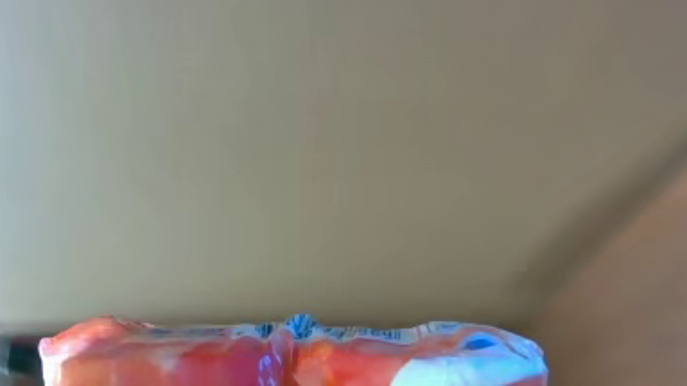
**Question:** which is nearer, pixel (630,350) or pixel (524,97)
A. pixel (630,350) B. pixel (524,97)
**Answer:** B

**Question:** Given pixel (594,184) and pixel (408,259), return the one farther from the camera.
A. pixel (594,184) B. pixel (408,259)
**Answer:** B

**Question:** In this picture, how far from the camera is pixel (549,26)?
A. 48.8 cm B. 28.6 cm C. 83.3 cm
**Answer:** B

**Question:** Estimate the distance from the camera to pixel (121,225).
A. 51.3 cm B. 101.6 cm C. 201.4 cm
**Answer:** A

